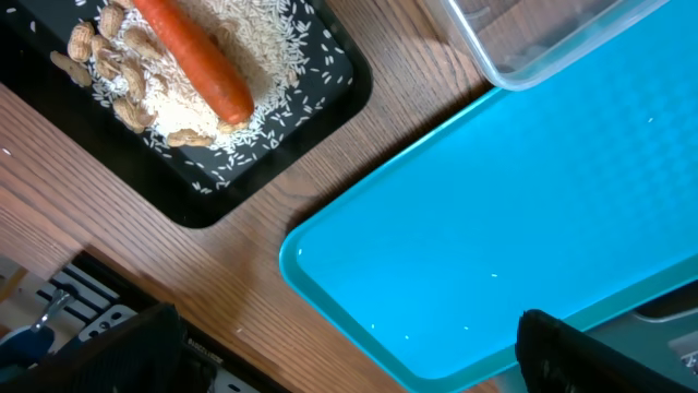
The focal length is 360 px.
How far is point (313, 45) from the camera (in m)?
0.253
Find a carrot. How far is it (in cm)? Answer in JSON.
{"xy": [219, 83], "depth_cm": 22.8}
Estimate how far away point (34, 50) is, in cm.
24.0
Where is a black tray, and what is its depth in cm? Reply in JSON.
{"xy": [166, 178], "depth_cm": 28.4}
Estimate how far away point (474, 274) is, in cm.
36.2
